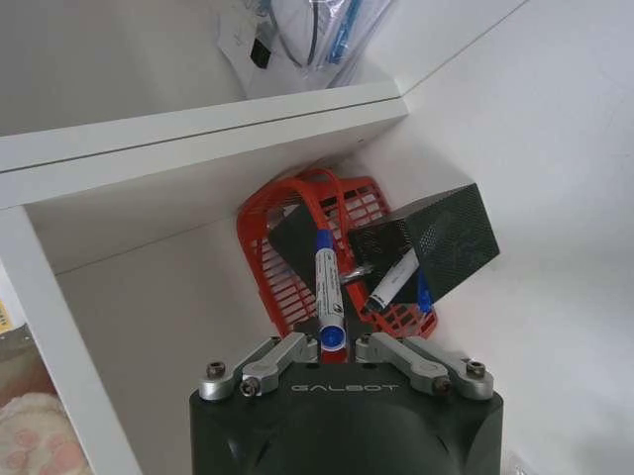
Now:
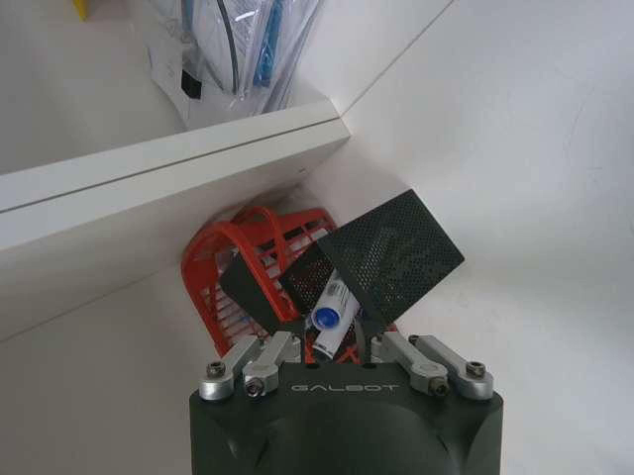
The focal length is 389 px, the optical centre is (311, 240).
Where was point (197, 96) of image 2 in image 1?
[264, 66]
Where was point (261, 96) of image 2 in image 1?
[330, 71]
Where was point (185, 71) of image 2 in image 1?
[260, 42]
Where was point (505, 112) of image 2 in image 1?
[552, 105]
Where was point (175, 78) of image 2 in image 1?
[243, 47]
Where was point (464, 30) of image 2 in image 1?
[527, 32]
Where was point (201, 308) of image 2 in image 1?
[249, 257]
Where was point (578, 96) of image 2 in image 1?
[616, 97]
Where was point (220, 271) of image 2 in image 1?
[268, 226]
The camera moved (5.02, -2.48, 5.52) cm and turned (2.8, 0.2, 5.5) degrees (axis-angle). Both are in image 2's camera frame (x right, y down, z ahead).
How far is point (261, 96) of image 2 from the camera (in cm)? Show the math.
Match in image 1: (330, 71)
Lens distortion: small
Corrected for the turn = (330, 71) rotated by (-2.8, -0.2, -5.5) degrees = (313, 92)
Disparity in x = 313 − 261 = 52 px
Pixels from centre = 313 − 311 = 2 px
Depth = (focal length × move right − pixels from centre × move ahead) / disparity = (389 × 5.02 − 2 × 5.52) / 52 = (1952.78 − 11.04) / 52 = 1941.74 / 52 = 37.3 cm
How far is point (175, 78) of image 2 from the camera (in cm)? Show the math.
Match in image 1: (243, 47)
Lens distortion: small
Corrected for the turn = (243, 47) rotated by (-2.8, -0.2, -5.5) degrees = (226, 77)
Disparity in x = 226 − 175 = 51 px
Pixels from centre = 226 − 311 = -85 px
Depth = (focal length × move right − pixels from centre × move ahead) / disparity = (389 × 5.02 − (-85) × 5.52) / 51 = (1952.78 − (-469.2)) / 51 = 2421.98 / 51 = 47.5 cm
